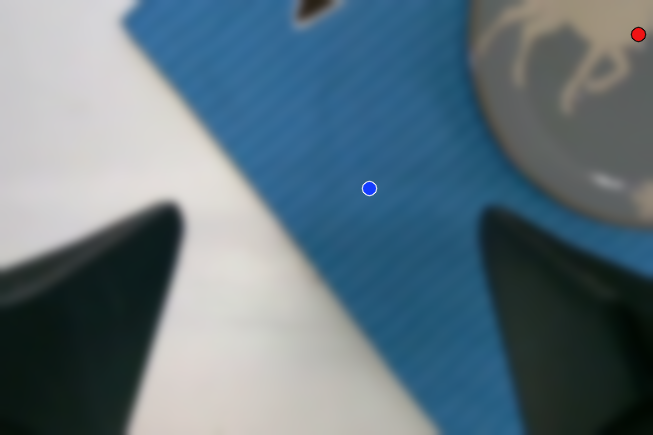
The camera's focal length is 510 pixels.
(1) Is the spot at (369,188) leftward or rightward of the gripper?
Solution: Right.
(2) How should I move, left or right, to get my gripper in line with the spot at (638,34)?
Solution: Right.
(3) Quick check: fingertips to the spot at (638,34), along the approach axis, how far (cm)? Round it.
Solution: 16 centimeters.
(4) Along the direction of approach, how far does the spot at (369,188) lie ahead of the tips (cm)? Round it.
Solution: 9 centimeters.
